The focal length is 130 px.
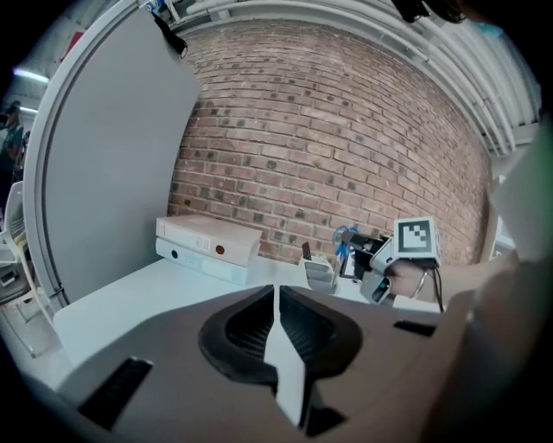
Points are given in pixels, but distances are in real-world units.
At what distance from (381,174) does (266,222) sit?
1.977ft

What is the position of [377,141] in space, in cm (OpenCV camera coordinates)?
(50.1, -39.9, 49.2)

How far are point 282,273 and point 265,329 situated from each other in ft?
1.328

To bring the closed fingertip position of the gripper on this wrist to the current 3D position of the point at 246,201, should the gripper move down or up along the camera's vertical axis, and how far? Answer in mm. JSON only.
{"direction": "up", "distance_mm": 143}

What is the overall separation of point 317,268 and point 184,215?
653 millimetres

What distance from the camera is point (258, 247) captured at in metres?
0.545

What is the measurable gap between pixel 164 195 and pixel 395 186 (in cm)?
110.6

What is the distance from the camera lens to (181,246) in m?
0.336

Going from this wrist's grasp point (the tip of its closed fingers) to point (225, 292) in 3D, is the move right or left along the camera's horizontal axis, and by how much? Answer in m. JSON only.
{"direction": "left", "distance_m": 0.139}

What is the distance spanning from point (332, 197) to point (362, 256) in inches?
13.94

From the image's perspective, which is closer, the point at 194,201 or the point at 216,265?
the point at 216,265

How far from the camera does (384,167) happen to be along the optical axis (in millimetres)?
507

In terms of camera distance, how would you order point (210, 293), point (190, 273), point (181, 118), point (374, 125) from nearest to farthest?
point (210, 293) < point (190, 273) < point (181, 118) < point (374, 125)

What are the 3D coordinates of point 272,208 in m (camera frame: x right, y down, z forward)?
(-0.016, -0.055, 0.559)

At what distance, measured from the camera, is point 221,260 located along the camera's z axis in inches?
13.13

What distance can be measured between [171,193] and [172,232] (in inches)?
15.28

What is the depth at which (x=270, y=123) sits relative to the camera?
0.511 metres

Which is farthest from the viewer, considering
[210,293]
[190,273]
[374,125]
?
[374,125]

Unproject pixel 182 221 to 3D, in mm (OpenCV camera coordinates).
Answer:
(-319, 1, 389)

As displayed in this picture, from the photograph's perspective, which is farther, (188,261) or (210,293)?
(188,261)

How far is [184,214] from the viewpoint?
0.583m

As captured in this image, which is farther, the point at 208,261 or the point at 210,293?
the point at 208,261

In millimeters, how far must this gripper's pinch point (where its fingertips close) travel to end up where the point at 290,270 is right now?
434

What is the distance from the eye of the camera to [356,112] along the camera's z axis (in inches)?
18.81

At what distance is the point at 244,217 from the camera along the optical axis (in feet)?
1.869

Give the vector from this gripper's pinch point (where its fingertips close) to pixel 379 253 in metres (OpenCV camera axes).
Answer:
(0.162, -0.001, 0.070)

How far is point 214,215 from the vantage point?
1.890 feet
